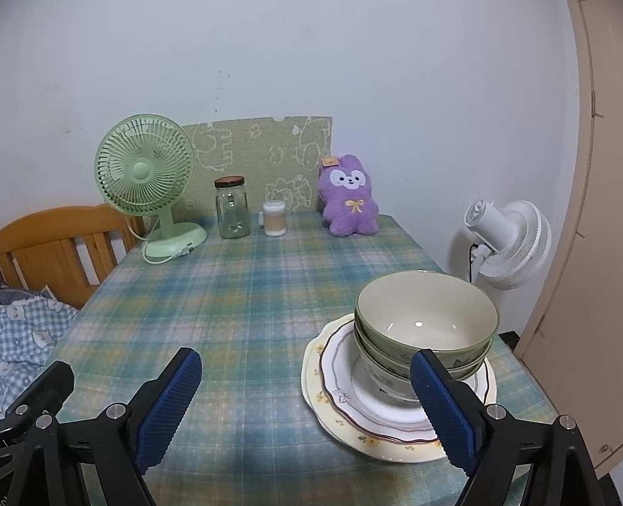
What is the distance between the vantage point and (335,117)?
2.267 ft

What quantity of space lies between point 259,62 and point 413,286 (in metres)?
0.656

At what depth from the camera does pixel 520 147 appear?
30.03 inches

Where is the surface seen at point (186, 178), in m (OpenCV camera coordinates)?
(-0.254, -0.156, 0.534)

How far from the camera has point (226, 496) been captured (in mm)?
171

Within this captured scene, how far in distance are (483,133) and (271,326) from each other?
856mm

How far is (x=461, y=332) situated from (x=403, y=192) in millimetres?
642

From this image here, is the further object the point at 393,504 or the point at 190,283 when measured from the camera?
the point at 190,283

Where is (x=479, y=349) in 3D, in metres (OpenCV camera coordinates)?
(0.123, 0.067, 0.173)

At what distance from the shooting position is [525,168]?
801 mm

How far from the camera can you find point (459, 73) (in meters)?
0.646

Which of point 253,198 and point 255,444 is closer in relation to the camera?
point 255,444

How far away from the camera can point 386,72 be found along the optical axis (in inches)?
25.29

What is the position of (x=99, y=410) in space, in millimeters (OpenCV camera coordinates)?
(-260, 187, 236)

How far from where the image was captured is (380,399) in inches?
9.70

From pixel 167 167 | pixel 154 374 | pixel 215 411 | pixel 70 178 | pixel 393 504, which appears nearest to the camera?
pixel 393 504

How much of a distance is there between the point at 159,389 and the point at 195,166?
2.415 ft

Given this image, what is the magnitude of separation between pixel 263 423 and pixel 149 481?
0.448ft

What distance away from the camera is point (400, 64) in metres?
0.632

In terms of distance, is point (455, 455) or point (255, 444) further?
point (255, 444)

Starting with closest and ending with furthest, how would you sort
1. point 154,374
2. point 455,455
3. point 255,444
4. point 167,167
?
point 455,455, point 255,444, point 154,374, point 167,167

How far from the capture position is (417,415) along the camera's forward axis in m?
0.222

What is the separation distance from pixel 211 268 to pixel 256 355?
259mm
